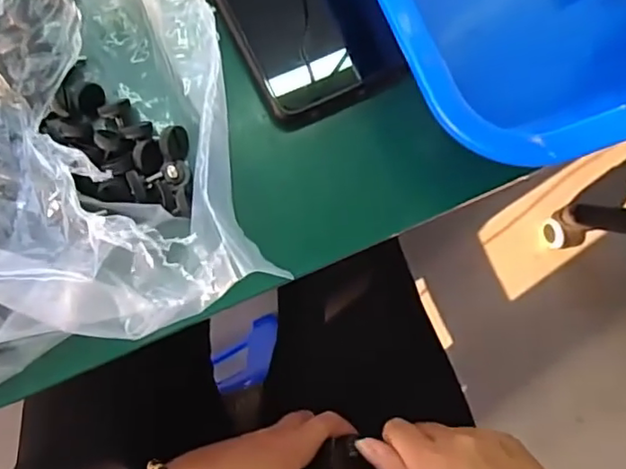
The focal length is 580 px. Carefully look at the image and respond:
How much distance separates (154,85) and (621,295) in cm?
103.3

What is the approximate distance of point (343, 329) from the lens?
1.688 feet

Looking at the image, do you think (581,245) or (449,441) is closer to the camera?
(449,441)

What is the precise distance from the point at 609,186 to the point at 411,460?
2.955ft

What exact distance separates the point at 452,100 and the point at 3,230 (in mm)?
189

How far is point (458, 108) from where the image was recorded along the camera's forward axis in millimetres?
260

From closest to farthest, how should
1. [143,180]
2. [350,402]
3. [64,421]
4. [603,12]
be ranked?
1. [143,180]
2. [603,12]
3. [64,421]
4. [350,402]

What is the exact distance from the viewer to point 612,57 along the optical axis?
0.325 meters

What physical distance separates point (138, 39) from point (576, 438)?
3.650 ft

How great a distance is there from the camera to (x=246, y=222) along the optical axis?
0.264 m

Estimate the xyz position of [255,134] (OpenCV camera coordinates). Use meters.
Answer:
(-0.030, -0.050, 0.290)

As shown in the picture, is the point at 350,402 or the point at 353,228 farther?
the point at 350,402

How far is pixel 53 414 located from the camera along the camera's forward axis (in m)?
0.424

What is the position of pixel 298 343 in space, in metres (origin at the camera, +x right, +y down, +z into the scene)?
(-0.016, 0.099, 0.533)

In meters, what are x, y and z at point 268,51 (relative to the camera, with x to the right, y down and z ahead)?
(-0.041, -0.156, 0.499)

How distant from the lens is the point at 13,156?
0.734ft

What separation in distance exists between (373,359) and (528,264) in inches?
26.46

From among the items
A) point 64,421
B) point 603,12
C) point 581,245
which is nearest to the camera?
point 603,12

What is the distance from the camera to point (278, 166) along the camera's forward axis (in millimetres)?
288

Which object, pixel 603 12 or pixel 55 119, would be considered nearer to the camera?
pixel 55 119

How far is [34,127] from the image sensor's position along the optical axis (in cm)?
23.5

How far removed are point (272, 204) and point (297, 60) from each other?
0.893ft

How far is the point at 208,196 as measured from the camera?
23.4cm
